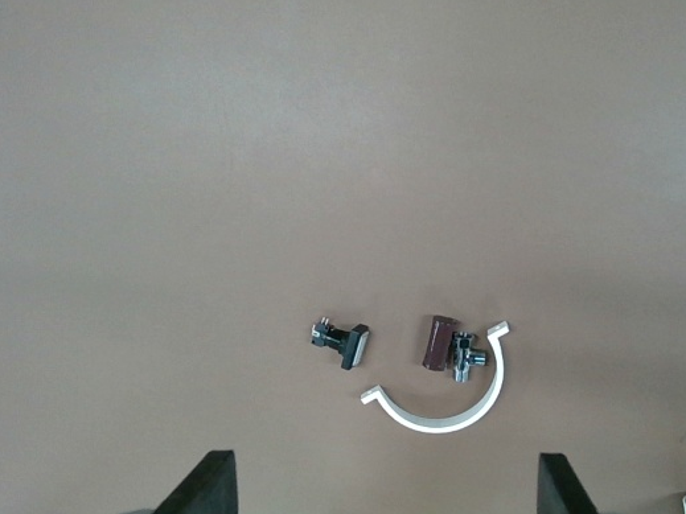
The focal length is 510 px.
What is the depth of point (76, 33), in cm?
56.9
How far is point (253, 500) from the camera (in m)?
0.684
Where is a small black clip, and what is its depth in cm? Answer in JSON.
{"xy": [343, 341], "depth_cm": 61.1}
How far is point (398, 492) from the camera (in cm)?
67.2
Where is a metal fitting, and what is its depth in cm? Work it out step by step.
Pixel: (464, 354)
Edges: (454, 356), (487, 356)
Apparent size = 487 - 454 = 33 px
Actual size ≈ 4.0 cm
Distance = focal length × actual size / apparent size = 510 × 4.0 / 33 = 61.8 cm
